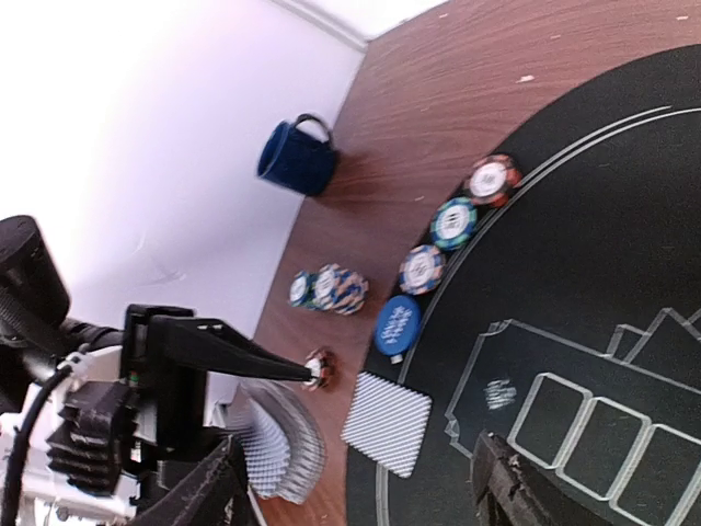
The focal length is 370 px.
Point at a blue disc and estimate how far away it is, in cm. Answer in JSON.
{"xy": [398, 326], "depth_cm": 29.0}
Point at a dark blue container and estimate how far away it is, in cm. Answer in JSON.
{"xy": [296, 161], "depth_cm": 46.9}
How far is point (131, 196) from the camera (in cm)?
49.6
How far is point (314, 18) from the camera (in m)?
0.564
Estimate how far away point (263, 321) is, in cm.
54.1
